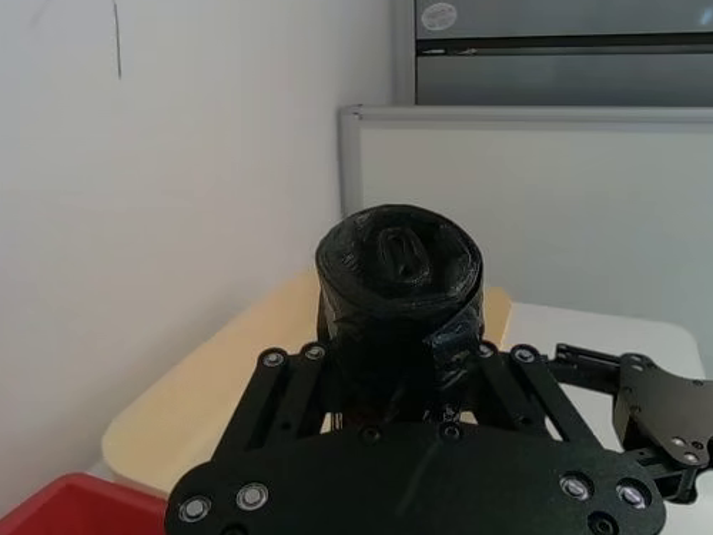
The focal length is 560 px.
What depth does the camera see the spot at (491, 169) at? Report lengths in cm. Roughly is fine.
86cm

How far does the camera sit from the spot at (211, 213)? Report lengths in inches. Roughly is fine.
24in

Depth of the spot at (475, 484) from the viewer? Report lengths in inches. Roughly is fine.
4in

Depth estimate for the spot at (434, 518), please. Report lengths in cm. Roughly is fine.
10cm

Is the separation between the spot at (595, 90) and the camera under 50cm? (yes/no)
No

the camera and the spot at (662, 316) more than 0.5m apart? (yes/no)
Yes

